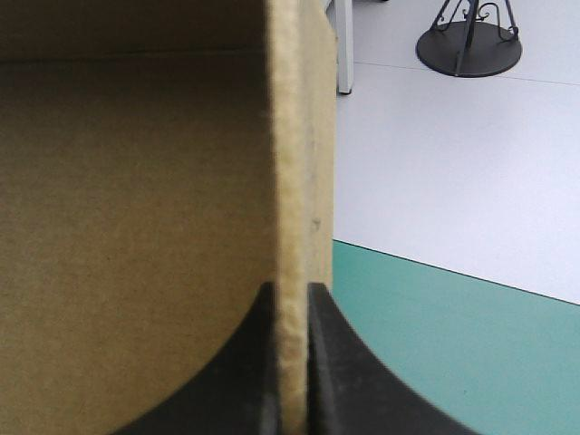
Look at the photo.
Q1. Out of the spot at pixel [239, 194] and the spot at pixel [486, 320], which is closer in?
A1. the spot at pixel [239, 194]

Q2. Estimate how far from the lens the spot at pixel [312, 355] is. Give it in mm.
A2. 86 mm

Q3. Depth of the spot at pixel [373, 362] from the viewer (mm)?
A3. 82 mm

